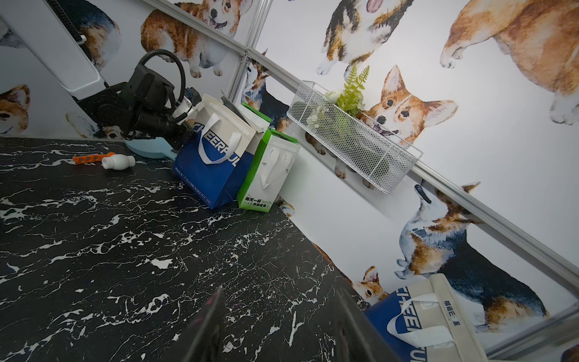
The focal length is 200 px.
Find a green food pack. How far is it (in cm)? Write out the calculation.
Position in the image: (278, 147)
Endpoints: (251, 209), (284, 134)
Span in the image = √((284 − 251)² + (209 − 134)²) = 82 px
Actual span ≈ 26.6 cm
Distance from the camera = focal length × actual span ÷ span in the image = 200 × 26.6 ÷ 82 = 64.9 cm
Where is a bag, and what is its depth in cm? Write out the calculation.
Position in the image: (214, 160)
Endpoints: (195, 192), (233, 112)
Span in the image = √((233 − 195)² + (192 − 112)²) = 89 px
Actual span ≈ 25.9 cm
Distance from the camera = focal length × actual span ÷ span in the image = 200 × 25.9 ÷ 89 = 58.2 cm
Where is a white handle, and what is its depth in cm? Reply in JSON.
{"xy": [236, 136], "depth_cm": 55.8}
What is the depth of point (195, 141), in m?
0.599
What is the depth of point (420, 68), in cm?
55.9
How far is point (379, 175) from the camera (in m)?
0.532
